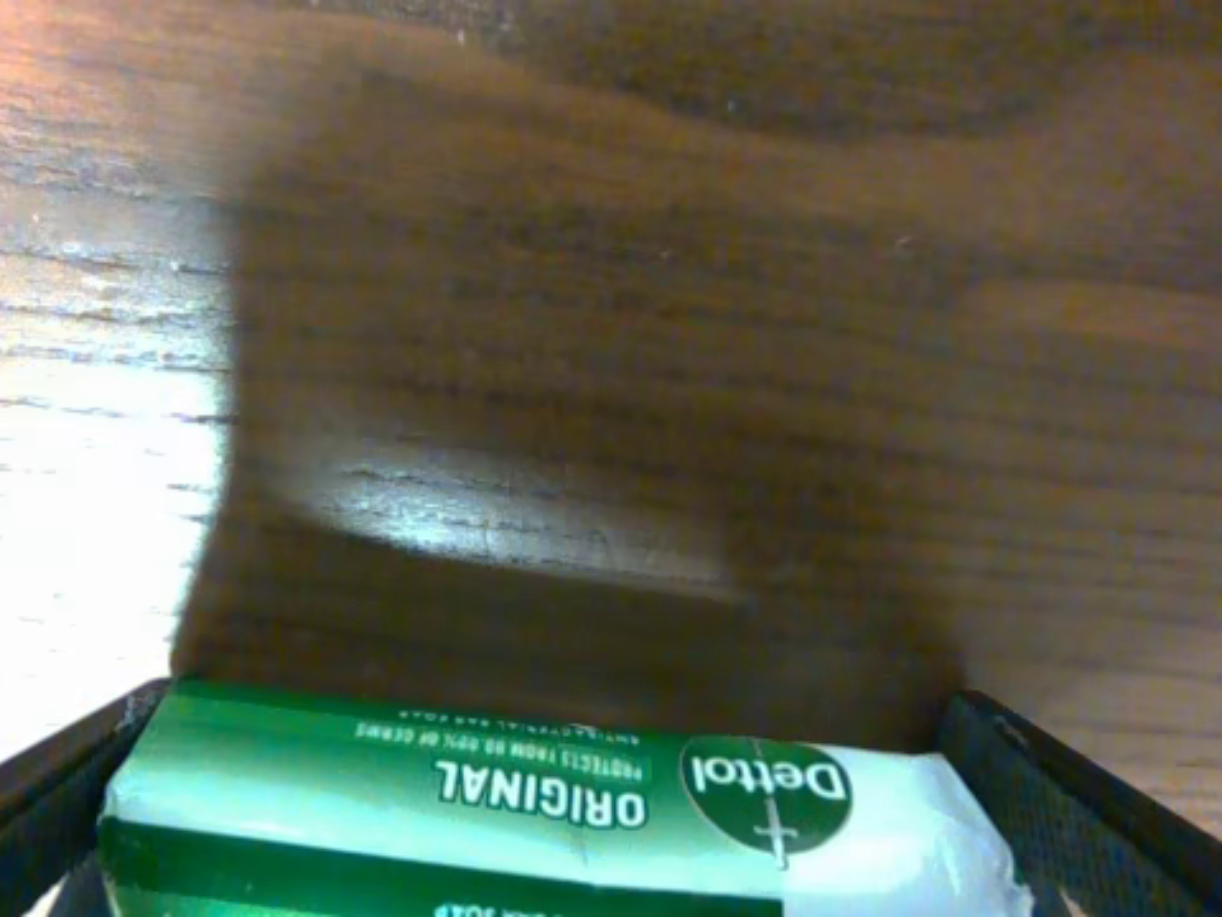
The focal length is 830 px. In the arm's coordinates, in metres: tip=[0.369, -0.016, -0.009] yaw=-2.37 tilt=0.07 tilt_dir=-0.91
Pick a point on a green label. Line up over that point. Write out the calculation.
Green label: at (772, 793)
Spot straight below the gripper: (555, 735)
Offset right in the image: about 0.021 m
Offset up in the image: about 0.009 m, after correcting for the viewing angle (in raw pixels, the point is below the landing spot)
Image right, in the arm's axes = (cos(yaw), sin(yaw)) = (cos(-2.37), sin(-2.37)) = (-0.717, -0.697)
Image up, in the arm's axes = (-sin(yaw), cos(yaw)) = (0.697, -0.717)
Move = offset right * image right + offset up * image up = 0.021 * (-0.717, -0.697) + 0.009 * (0.697, -0.717) = (-0.009, -0.021) m
Goal = tip + move = (0.369, -0.016) + (-0.009, -0.021) = (0.360, -0.037) m
Distance to move = sqrt((-0.009)^2 + (-0.021)^2) = 0.023 m
Lined up already (within 0.02 m)? 0.023 >= 0.02, so no
